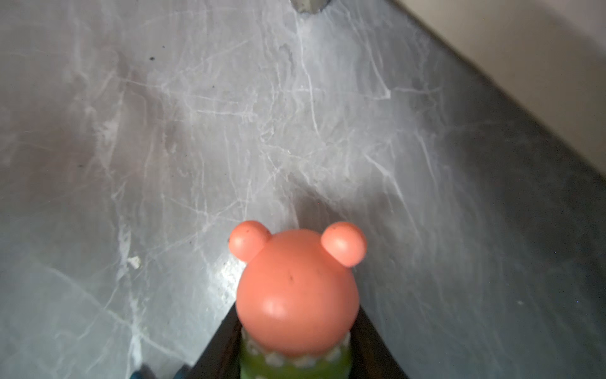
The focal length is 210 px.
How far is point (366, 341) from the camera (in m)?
0.066
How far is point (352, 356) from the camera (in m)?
0.070
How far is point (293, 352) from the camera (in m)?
0.061
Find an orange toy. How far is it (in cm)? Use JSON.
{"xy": [297, 297], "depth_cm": 6.1}
